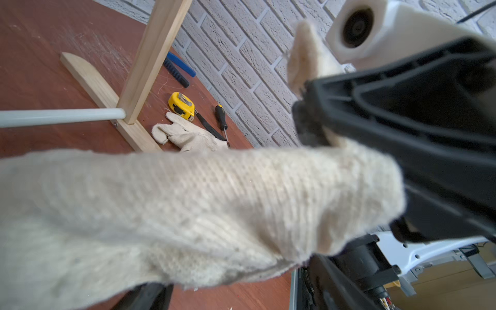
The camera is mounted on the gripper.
[request] When listing objects in order starting from the image's left edge, does the yellow tape measure come after or before the gripper? Return JSON.
[reply] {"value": "before"}
[request] As the camera sees it, are both 'the gripper isn't right of the yellow tape measure' and 'the yellow tape measure isn't left of the gripper' true? Return JSON.
[reply] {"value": "no"}
